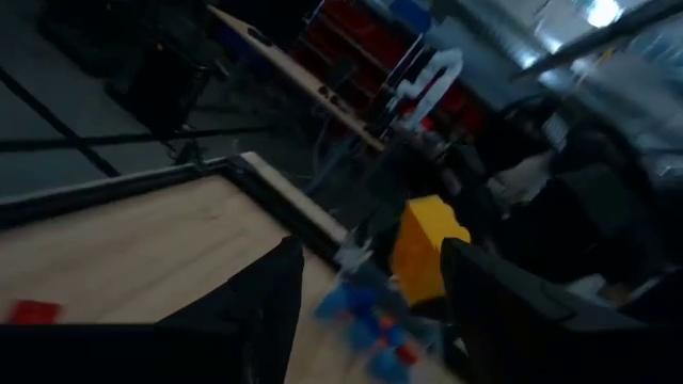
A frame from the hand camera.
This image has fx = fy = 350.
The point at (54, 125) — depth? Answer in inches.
68.9 inches
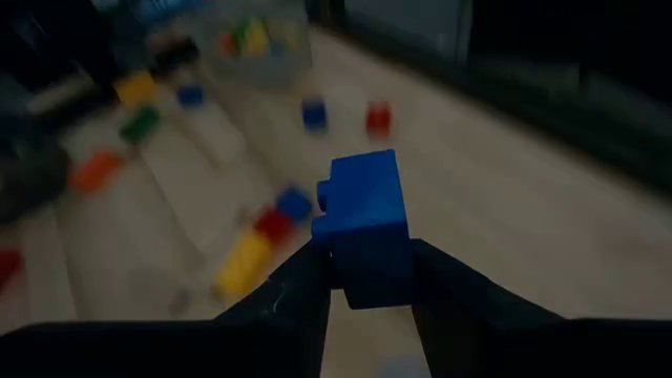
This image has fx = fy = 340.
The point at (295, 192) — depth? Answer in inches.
15.4 inches
